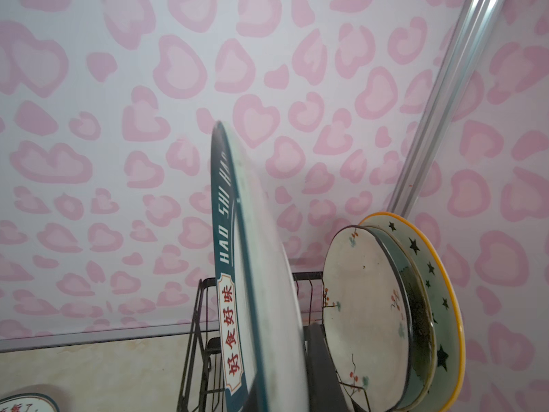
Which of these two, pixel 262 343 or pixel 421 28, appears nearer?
pixel 262 343

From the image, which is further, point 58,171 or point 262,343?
point 58,171

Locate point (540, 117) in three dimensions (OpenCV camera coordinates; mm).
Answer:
(316, -99, 248)

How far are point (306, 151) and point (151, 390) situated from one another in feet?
1.69

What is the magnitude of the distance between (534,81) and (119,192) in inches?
23.84

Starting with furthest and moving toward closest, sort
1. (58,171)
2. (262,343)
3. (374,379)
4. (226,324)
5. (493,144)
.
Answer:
(58,171), (493,144), (374,379), (226,324), (262,343)

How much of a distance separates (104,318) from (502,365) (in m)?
0.74

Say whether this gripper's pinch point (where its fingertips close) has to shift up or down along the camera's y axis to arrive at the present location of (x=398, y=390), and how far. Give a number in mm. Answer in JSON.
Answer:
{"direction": "down", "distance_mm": 107}

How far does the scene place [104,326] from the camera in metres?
0.56

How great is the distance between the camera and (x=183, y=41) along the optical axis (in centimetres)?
31.8

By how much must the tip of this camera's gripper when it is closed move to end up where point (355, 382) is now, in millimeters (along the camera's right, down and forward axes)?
(95, 156, 186)

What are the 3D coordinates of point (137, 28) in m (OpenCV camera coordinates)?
(-0.171, -0.211, 0.309)

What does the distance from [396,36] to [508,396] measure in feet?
1.61

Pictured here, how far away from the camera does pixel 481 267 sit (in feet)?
1.03

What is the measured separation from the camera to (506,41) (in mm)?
282

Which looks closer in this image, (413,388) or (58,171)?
(413,388)

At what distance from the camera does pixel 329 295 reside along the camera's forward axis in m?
0.37

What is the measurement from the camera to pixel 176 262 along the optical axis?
495 mm

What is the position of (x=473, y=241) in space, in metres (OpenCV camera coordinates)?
(0.303, 0.051, 0.326)

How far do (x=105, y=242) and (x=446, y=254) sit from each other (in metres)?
0.61

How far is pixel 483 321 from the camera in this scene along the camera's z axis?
311mm

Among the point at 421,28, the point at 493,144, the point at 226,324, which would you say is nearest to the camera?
the point at 226,324

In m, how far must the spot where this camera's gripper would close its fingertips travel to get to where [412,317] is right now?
0.18

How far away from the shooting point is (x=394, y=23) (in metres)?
0.32

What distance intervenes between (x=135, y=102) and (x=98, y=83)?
0.144ft

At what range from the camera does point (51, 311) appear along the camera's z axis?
51.9 centimetres

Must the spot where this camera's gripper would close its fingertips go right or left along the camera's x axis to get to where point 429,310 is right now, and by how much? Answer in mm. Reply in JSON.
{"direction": "right", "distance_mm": 136}
